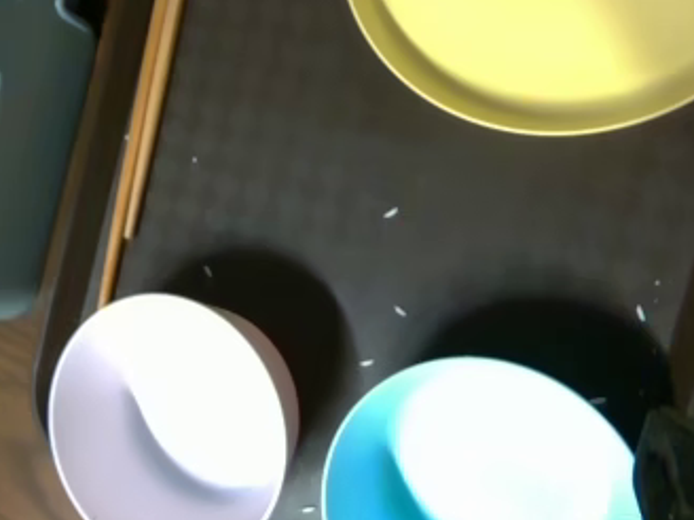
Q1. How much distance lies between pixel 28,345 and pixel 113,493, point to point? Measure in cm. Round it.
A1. approximately 11 centimeters

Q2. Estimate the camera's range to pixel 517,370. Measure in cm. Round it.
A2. approximately 26 centimeters

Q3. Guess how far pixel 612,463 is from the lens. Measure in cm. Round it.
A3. approximately 28 centimeters

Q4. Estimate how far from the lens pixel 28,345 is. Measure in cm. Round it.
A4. approximately 38 centimeters

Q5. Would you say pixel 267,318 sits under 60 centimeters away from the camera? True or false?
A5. true

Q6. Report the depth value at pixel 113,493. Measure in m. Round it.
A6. approximately 0.33 meters

